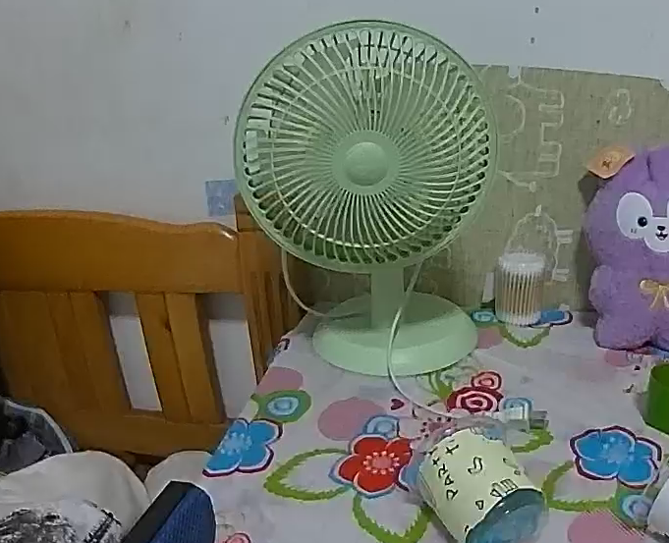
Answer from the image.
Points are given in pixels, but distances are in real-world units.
(1) need distance the spot at pixel <417, 305> to the spot at pixel <71, 364>
Solution: 540 millimeters
(2) Estimate depth: the spot at pixel <239, 46>.
Solution: 674 millimeters
(3) distance from the spot at pixel <239, 46> to the spot at pixel <11, 48>?
Solution: 370 millimeters
